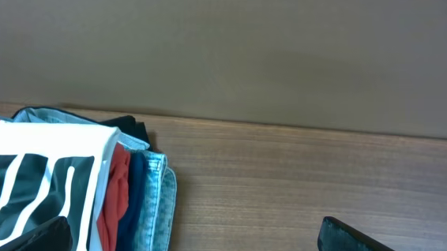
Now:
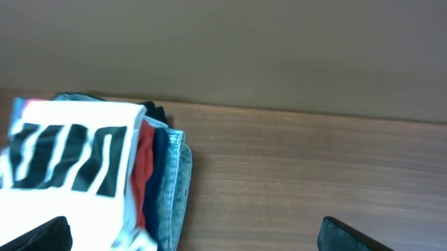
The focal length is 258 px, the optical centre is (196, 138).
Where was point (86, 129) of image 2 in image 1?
[44, 158]
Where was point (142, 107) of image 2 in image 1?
[115, 130]
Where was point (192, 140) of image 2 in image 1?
[177, 159]
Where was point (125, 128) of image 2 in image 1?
[91, 158]
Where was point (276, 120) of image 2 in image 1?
[270, 136]
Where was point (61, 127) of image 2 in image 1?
[12, 157]
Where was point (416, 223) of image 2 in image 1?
out of view
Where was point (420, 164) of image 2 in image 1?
[426, 185]
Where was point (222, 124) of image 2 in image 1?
[210, 141]
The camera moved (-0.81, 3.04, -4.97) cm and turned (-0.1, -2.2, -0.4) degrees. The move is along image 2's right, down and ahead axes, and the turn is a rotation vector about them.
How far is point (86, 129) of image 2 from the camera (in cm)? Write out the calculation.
Match in image 1: (44, 158)
Lens distortion: small
With the camera's turn undone = (44, 158) rotated by (0.1, 2.2, 0.4) degrees = (57, 156)
Shift in x = 57 - 86 = -29 px
Pixels from centre = 57 - 196 = -139 px
Depth = (focal length * move right - pixels from centre * move ahead) / shift = (258 * (-0.81) - (-139) * (-4.97)) / (-29) = (-208.98 - 690.83) / (-29) = -899.81 / (-29) = 31.0 cm
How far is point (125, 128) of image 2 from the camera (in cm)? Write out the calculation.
Match in image 1: (91, 158)
Lens distortion: small
With the camera's turn undone = (91, 158) rotated by (0.1, 2.2, 0.4) degrees = (102, 157)
Shift in y = 157 - 128 = 29 px
Pixels from centre = 157 - 138 = 19 px
Depth = (focal length * move down - pixels from centre * move ahead) / shift = (258 * 3.04 - 19 * (-4.97)) / 29 = (784.32 - (-94.43)) / 29 = 878.75 / 29 = 30.3 cm
